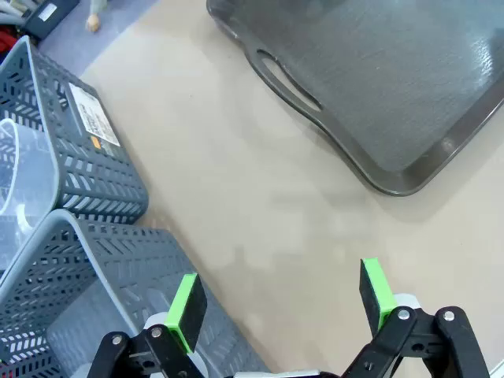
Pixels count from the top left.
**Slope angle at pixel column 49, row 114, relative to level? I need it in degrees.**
82

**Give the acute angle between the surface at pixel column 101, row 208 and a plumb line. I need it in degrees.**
5

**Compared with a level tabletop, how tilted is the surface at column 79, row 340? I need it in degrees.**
0

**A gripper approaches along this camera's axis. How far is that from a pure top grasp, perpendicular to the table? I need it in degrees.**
15

